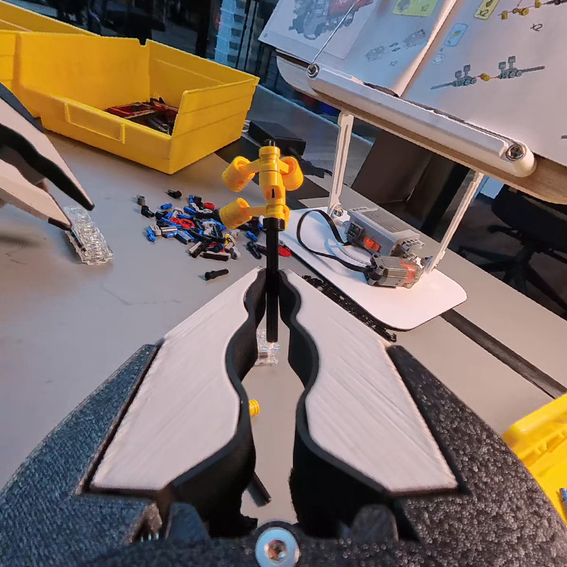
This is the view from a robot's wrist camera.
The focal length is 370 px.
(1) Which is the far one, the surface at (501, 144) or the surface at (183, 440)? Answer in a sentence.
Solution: Looking at the surface at (501, 144) and the surface at (183, 440), the one further back is the surface at (501, 144).
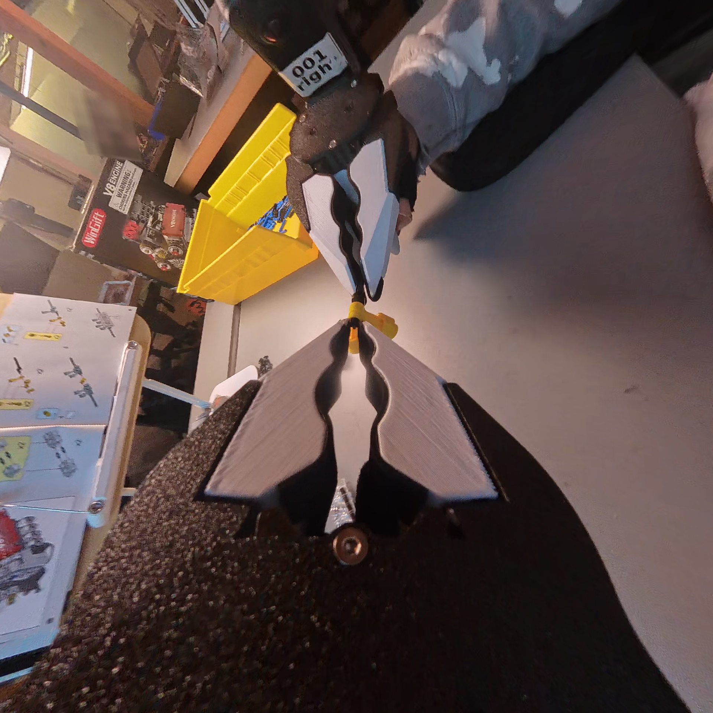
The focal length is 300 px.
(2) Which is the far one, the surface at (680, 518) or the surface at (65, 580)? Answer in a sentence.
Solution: Looking at the surface at (680, 518) and the surface at (65, 580), the one further back is the surface at (65, 580).
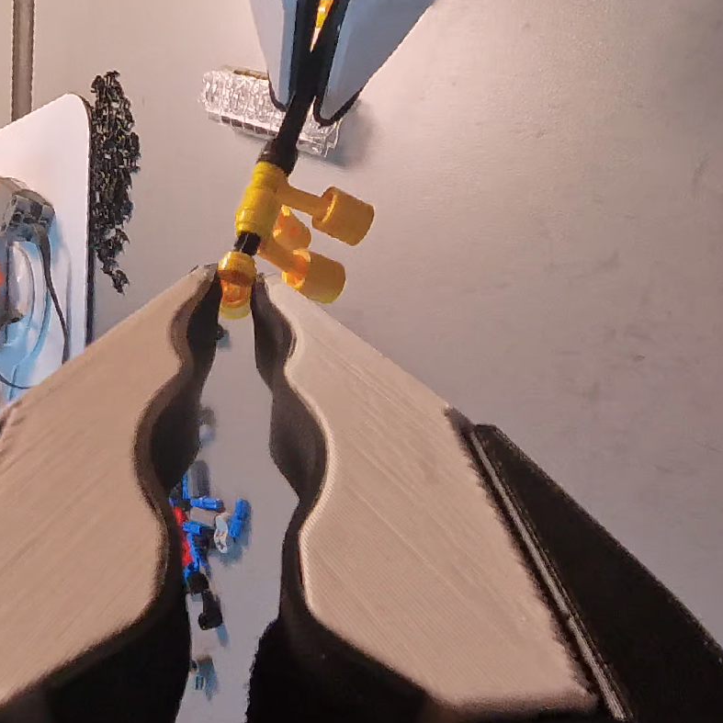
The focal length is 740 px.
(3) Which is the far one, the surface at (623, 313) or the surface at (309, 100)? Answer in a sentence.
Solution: Looking at the surface at (623, 313) and the surface at (309, 100), the one further back is the surface at (623, 313).
